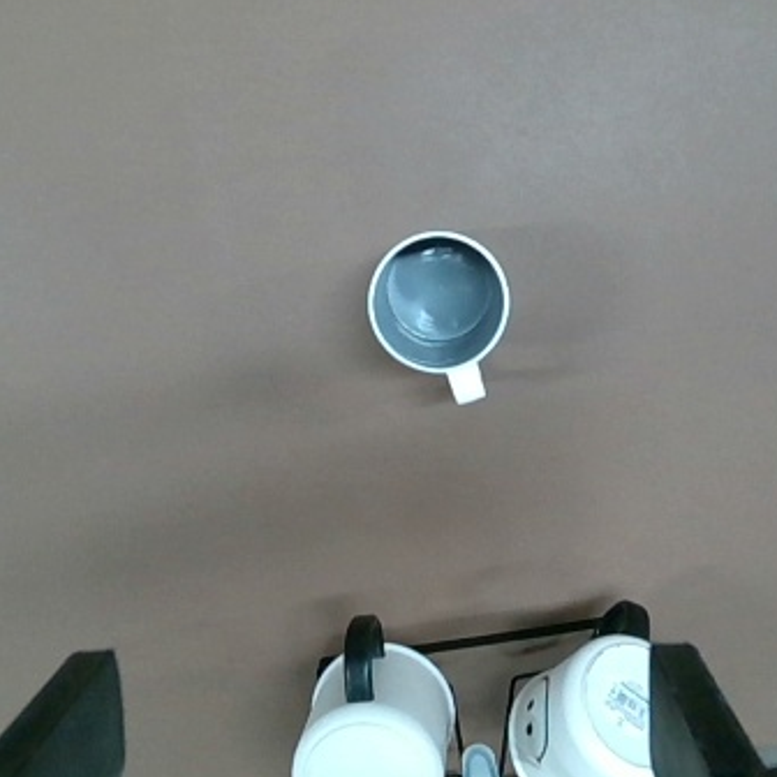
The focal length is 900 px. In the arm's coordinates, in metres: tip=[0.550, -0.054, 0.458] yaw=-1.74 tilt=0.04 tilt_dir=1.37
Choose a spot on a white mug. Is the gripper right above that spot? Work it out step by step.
White mug: at (371, 755)
Spot straight below the gripper: (443, 362)
Offset right in the image ≈ -0.042 m
Offset up in the image ≈ -0.219 m
Image right, in the arm's axes = (cos(yaw), sin(yaw)) = (cos(-1.74), sin(-1.74)) = (-0.168, -0.986)
Image up, in the arm's axes = (-sin(yaw), cos(yaw)) = (0.986, -0.168)
Move = offset right × image right + offset up × image up = -0.042 × (-0.168, -0.986) + (-0.219) × (0.986, -0.168) = (-0.209, 0.078) m
Goal = tip + move = (0.550, -0.054) + (-0.209, 0.078) = (0.341, 0.024) m
Distance to move = √((-0.209)² + 0.078²) = 0.223 m
Lined up (within 0.02 m)? 0.223 ≥ 0.02, so no
